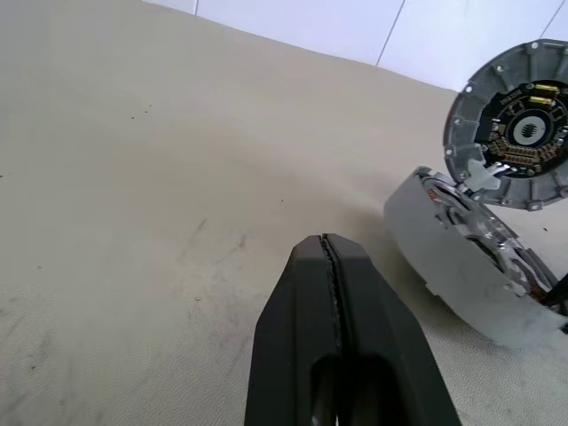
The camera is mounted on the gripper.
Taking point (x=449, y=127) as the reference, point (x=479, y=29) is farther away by 0.503m.
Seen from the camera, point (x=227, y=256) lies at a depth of 0.149m.
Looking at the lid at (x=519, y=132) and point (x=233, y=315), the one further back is the lid at (x=519, y=132).
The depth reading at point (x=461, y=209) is 0.167m.
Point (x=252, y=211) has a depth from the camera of 0.178m.
